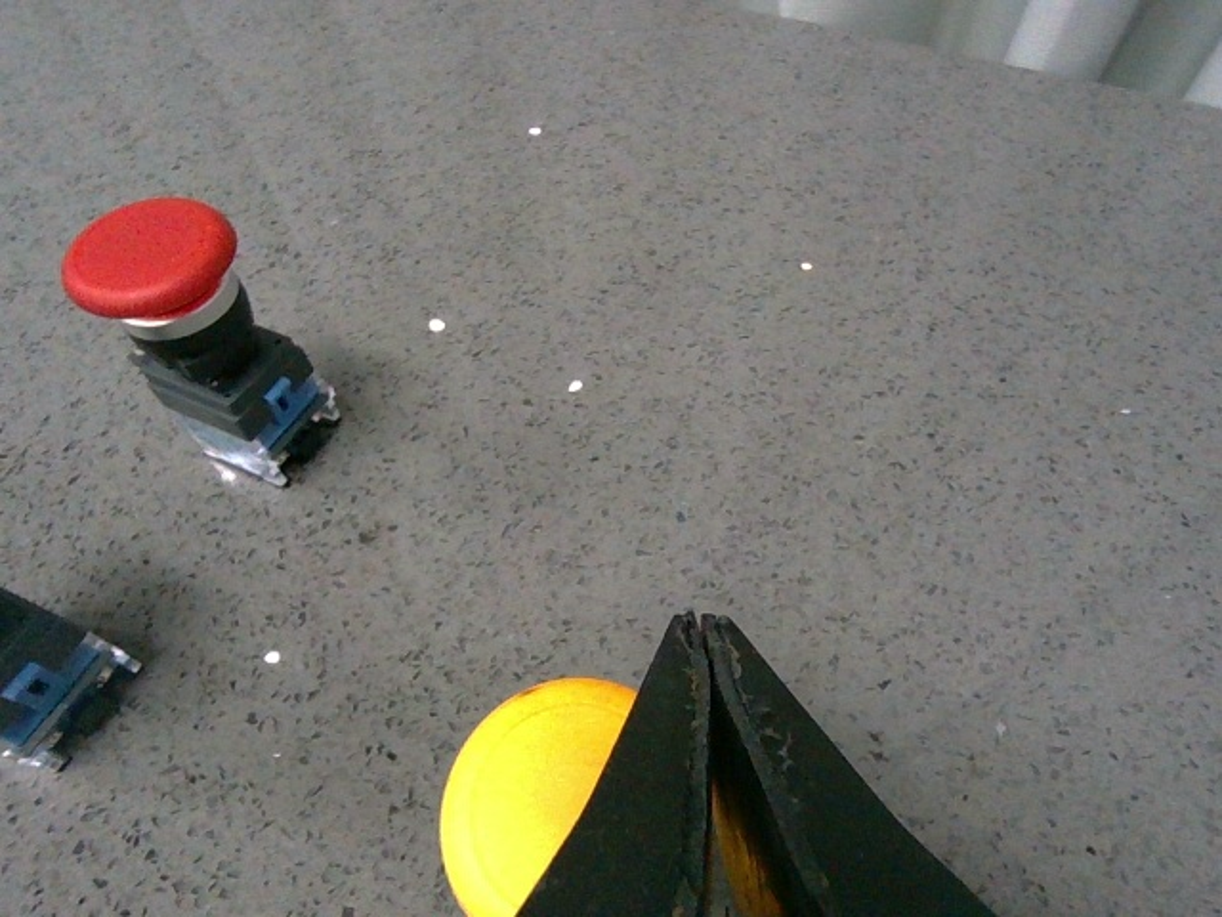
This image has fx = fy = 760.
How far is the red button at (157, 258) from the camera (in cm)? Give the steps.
Actual size: about 3.7 cm
Edge pixels: (63, 258), (231, 258)
Size in pixels = 231 - 63 = 168 px
Depth = focal length * actual size / size in pixels = 760 * 3.7 / 168 = 16.7 cm
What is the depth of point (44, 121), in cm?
34.2
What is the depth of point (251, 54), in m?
0.373
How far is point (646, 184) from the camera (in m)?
0.311
